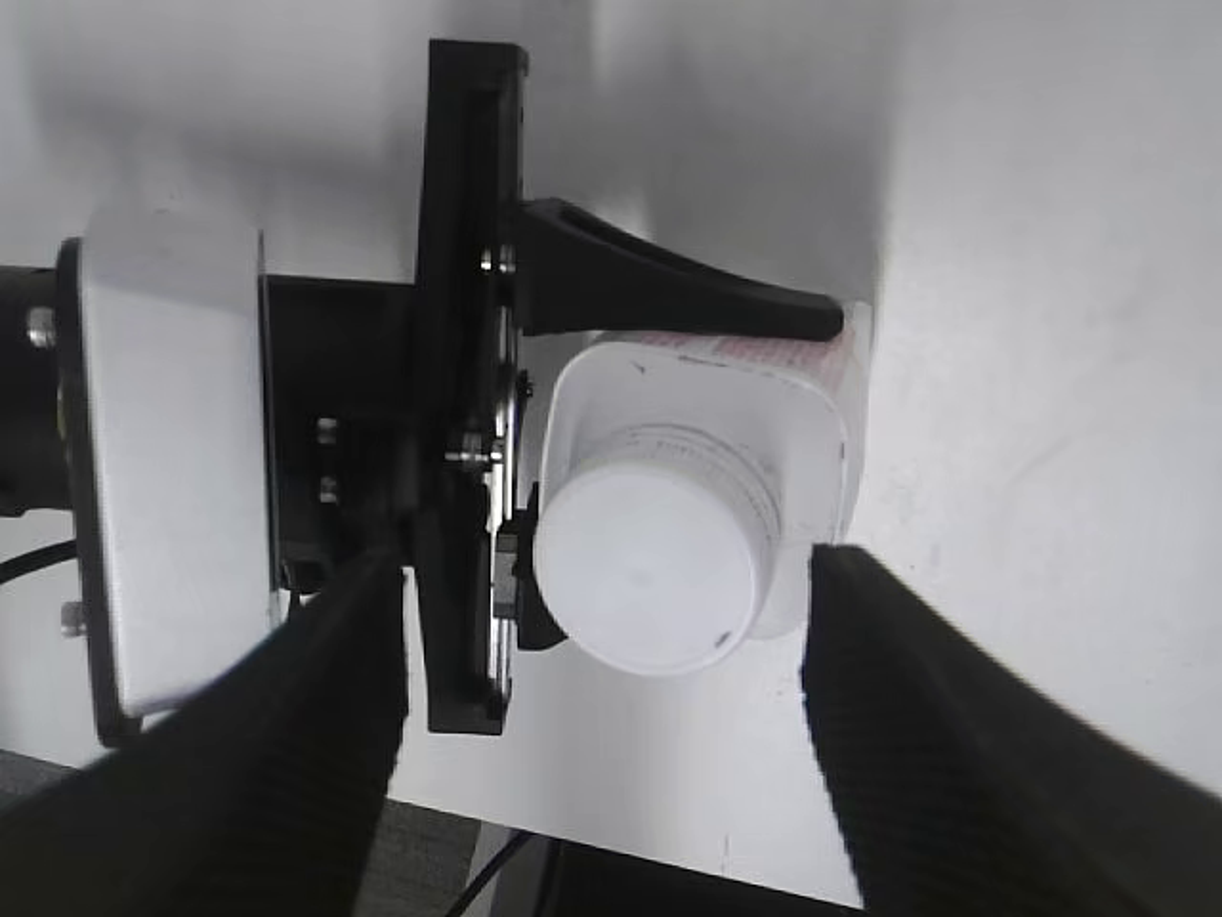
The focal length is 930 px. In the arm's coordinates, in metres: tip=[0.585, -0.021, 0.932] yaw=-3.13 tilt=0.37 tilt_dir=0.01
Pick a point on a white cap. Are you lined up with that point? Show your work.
White cap: pixel (652, 543)
Going straight down, the gripper lands at: (679, 501)
Offset right in the image ~ -0.003 m
Offset up in the image ~ -0.007 m
Image right, in the arm's axes = (cos(yaw), sin(yaw)) = (cos(-3.13), sin(-3.13)) = (-1.000, -0.012)
Image up, in the arm's axes = (-sin(yaw), cos(yaw)) = (0.012, -1.000)
Move = offset right * image right + offset up * image up = -0.003 * (-1.000, -0.012) + (-0.007) * (0.012, -1.000) = (0.003, 0.007) m
Target = tip + move = (0.585, -0.021) + (0.003, 0.007) = (0.588, -0.014) m
Distance to move = sqrt(0.003**2 + 0.007**2) = 0.008 m
Lined up (within 0.02 m)? 0.008 < 0.02, so yes
